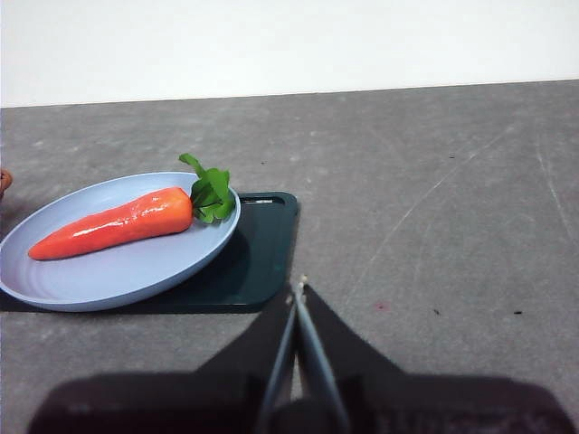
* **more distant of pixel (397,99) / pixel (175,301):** Pixel (397,99).
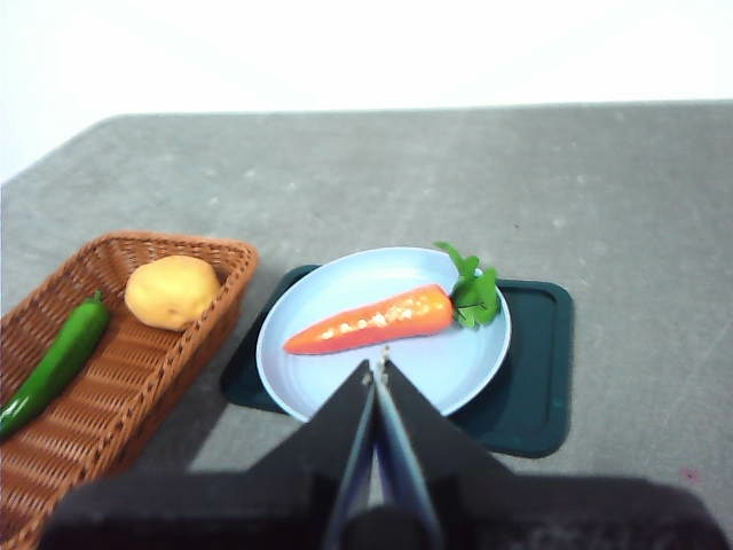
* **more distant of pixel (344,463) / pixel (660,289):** Pixel (660,289).
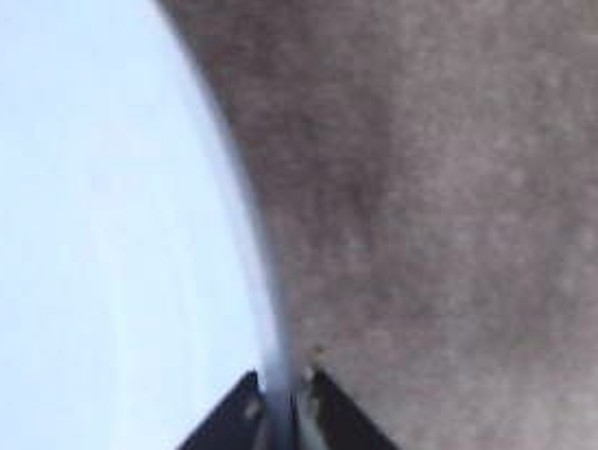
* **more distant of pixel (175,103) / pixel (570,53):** Pixel (570,53).
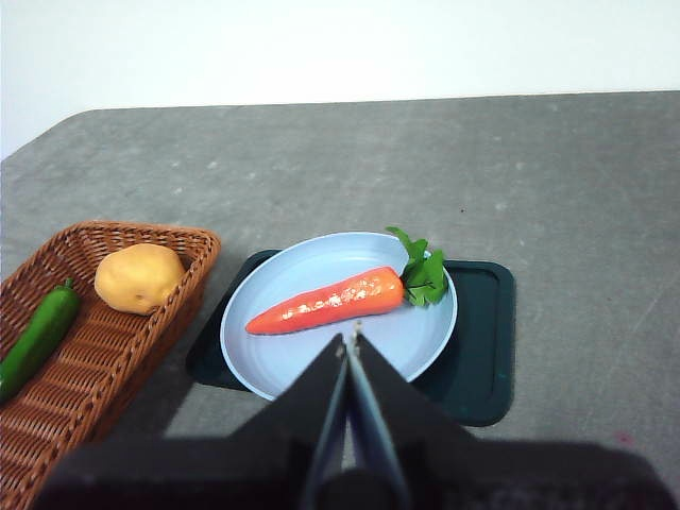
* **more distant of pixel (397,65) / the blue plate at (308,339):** Pixel (397,65).
